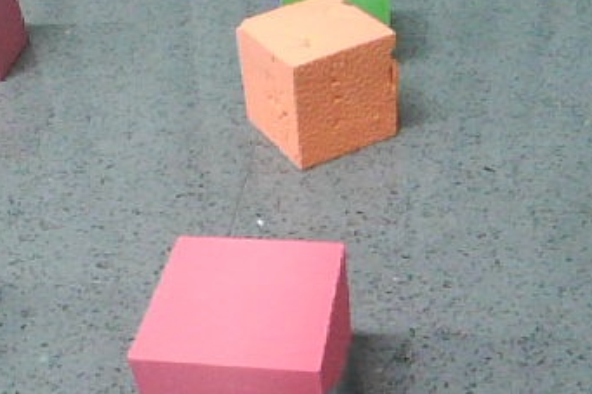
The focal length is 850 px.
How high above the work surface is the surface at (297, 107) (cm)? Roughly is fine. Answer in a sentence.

The surface at (297, 107) is 4 cm above the work surface.

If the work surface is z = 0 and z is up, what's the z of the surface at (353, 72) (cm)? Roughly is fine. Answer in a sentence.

The surface at (353, 72) is 5 cm above the work surface.

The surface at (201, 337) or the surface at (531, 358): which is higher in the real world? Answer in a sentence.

The one that's higher is the surface at (201, 337).

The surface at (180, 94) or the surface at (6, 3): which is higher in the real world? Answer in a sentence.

Of the surface at (180, 94) and the surface at (6, 3), the surface at (6, 3) is higher.

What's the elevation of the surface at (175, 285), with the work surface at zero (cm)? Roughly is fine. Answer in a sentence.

Measured up from the work surface, the surface at (175, 285) is at 6 cm.

